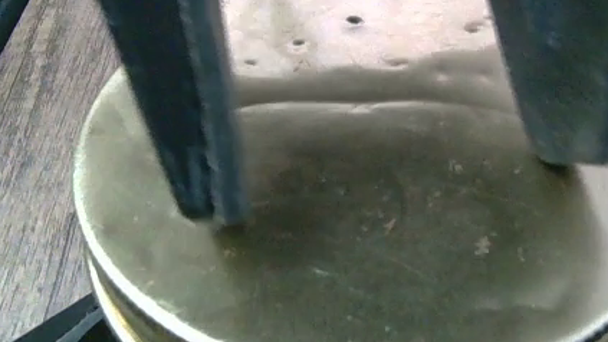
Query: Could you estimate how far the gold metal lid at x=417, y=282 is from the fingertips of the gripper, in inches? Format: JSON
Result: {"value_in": 1.6}
